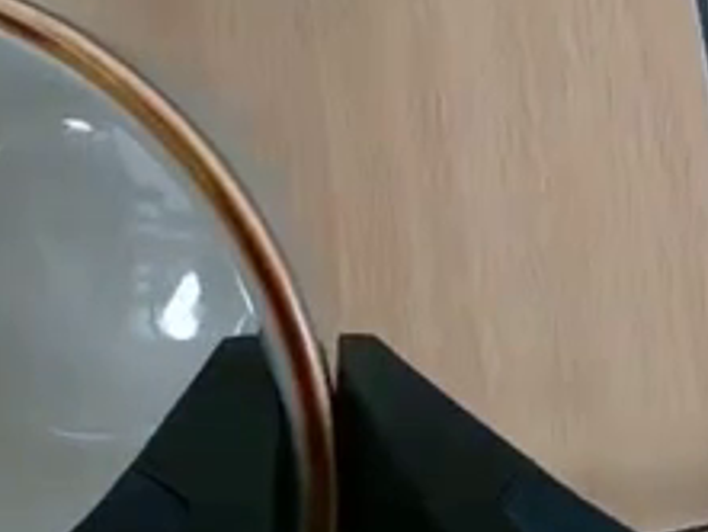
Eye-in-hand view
Quick one: point (341, 315) or point (52, 472), which is farther out from the camera?
Answer: Point (341, 315).
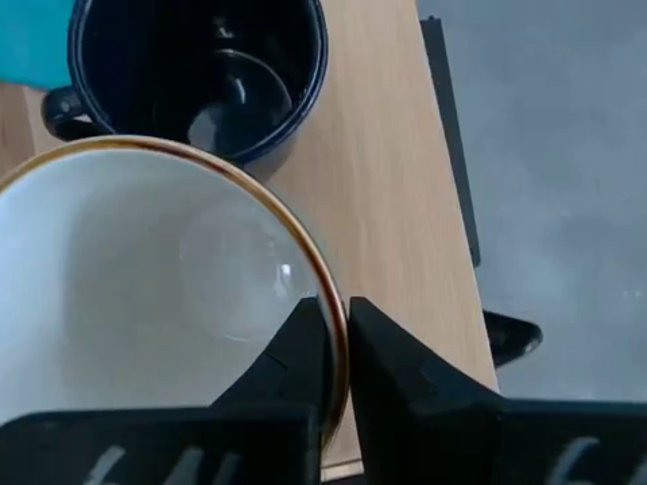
Quick one: point (159, 291) or point (515, 103), which is farther out from the camera?
Answer: Point (515, 103).
